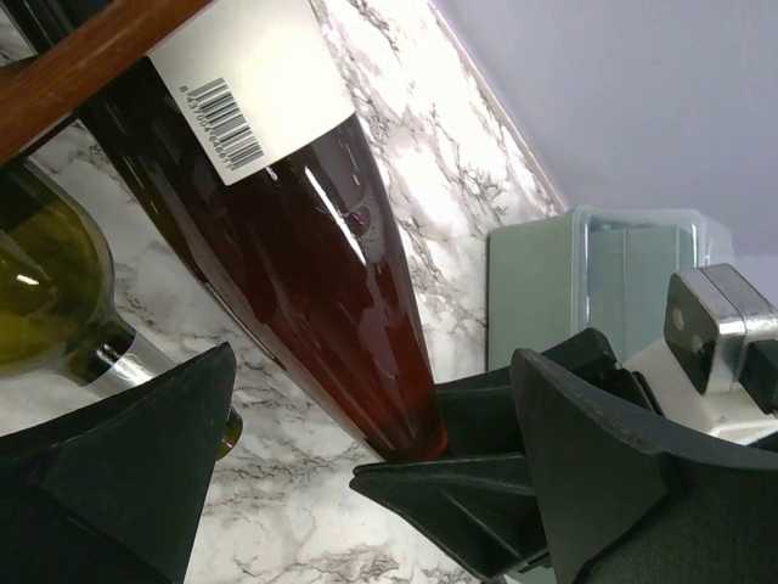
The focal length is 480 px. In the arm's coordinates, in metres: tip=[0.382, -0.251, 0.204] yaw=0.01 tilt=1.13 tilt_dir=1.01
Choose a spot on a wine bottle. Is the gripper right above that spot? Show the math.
Wine bottle: at (304, 279)
Spot straight below the gripper: (332, 353)
Gap right in the picture ≈ -0.015 m
Gap up in the picture ≈ 0.024 m
Picture right, in the arm's axes = (cos(yaw), sin(yaw)) = (cos(0.01), sin(0.01)) = (1.000, 0.010)
Picture up, in the arm's axes = (-sin(yaw), cos(yaw)) = (-0.010, 1.000)
Move = gap right × picture right + gap up × picture up = -0.015 × (1.000, 0.010) + 0.024 × (-0.010, 1.000) = (-0.015, 0.024) m
Target = tip + move = (0.382, -0.251) + (-0.015, 0.024) = (0.367, -0.227) m
Length of the move = √((-0.015)² + 0.024²) = 0.028 m
Lined up (within 0.02 m)? 0.028 ≥ 0.02, so no
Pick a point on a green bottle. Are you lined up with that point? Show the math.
Green bottle: at (49, 292)
Spot straight below the gripper: (332, 353)
Gap right in the picture ≈ -0.063 m
Gap up in the picture ≈ 0.021 m
Picture right, in the arm's axes = (cos(yaw), sin(yaw)) = (cos(0.01), sin(0.01)) = (1.000, 0.010)
Picture up, in the arm's axes = (-sin(yaw), cos(yaw)) = (-0.010, 1.000)
Move = gap right × picture right + gap up × picture up = -0.063 × (1.000, 0.010) + 0.021 × (-0.010, 1.000) = (-0.063, 0.020) m
Target = tip + move = (0.382, -0.251) + (-0.063, 0.020) = (0.319, -0.231) m
Length of the move = √((-0.063)² + 0.020²) = 0.066 m
Lined up (within 0.02 m)? 0.066 ≥ 0.02, so no
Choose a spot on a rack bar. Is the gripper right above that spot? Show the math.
Rack bar: at (84, 66)
Spot straight below the gripper: (332, 353)
Gap right in the picture ≈ -0.079 m
Gap up in the picture ≈ 0.061 m
Picture right, in the arm's axes = (cos(yaw), sin(yaw)) = (cos(0.01), sin(0.01)) = (1.000, 0.010)
Picture up, in the arm's axes = (-sin(yaw), cos(yaw)) = (-0.010, 1.000)
Move = gap right × picture right + gap up × picture up = -0.079 × (1.000, 0.010) + 0.061 × (-0.010, 1.000) = (-0.080, 0.060) m
Target = tip + move = (0.382, -0.251) + (-0.080, 0.060) = (0.302, -0.191) m
Length of the move = √((-0.080)² + 0.060²) = 0.100 m
Lined up (within 0.02 m)? 0.100 ≥ 0.02, so no
